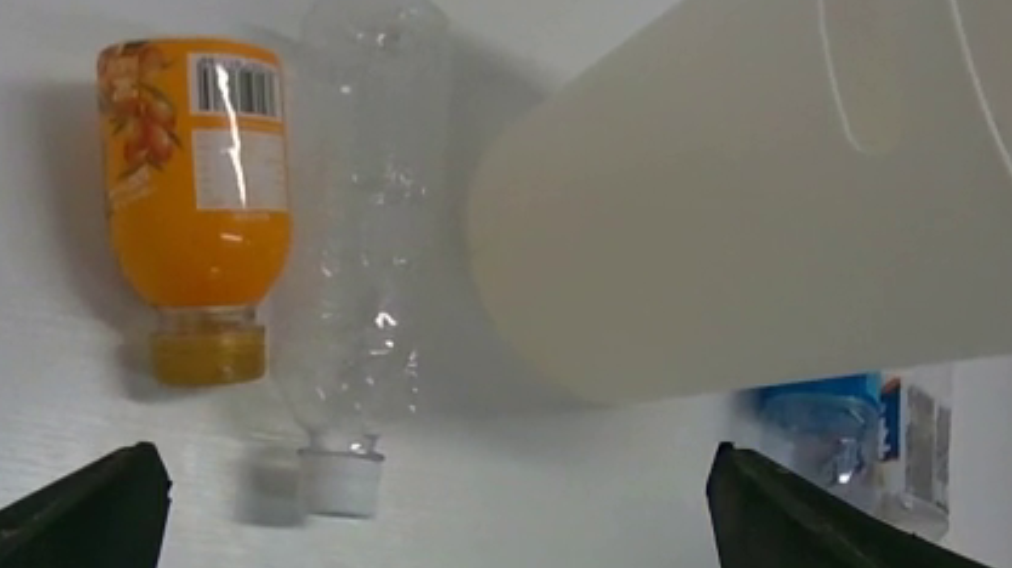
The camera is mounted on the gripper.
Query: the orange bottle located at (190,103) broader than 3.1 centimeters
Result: Yep
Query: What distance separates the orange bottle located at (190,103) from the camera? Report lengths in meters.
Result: 0.303 meters
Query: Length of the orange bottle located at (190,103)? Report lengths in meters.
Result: 0.113 meters
